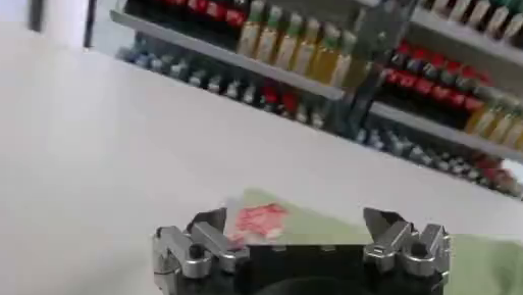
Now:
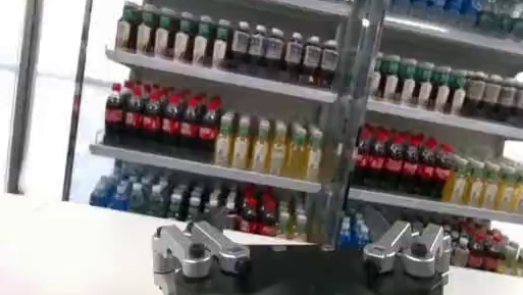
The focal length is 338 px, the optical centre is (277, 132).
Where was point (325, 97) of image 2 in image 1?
out of view
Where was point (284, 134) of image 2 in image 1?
[316, 32]
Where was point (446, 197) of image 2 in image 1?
[468, 129]
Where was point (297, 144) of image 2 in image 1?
[327, 46]
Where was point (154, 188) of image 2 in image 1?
[173, 67]
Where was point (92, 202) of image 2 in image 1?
hidden
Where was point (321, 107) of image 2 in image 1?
[360, 10]
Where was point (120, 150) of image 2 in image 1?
[142, 21]
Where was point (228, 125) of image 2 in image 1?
[258, 12]
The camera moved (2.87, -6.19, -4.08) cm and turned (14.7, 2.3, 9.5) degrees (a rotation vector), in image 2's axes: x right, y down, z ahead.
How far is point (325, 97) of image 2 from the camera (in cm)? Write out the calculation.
In image 1: out of view, so can't triangulate
Depth ≈ 130.5 cm
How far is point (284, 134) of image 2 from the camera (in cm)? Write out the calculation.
In image 1: (316, 32)
Lens distortion: small
Corrected for the turn = (316, 32) rotated by (-14.7, -2.3, -9.5) degrees = (292, 118)
Parallax in y = 118 - 134 = -16 px
Pixels from centre = 118 - 132 = -14 px
Depth = (focal length × move down - pixels from centre × move ahead) / parallax = (338 × (-6.19) - (-14) × (-4.08)) / (-16) = (-2092.22 - 57.12) / (-16) = -2149.34 / (-16) = 134.3 cm
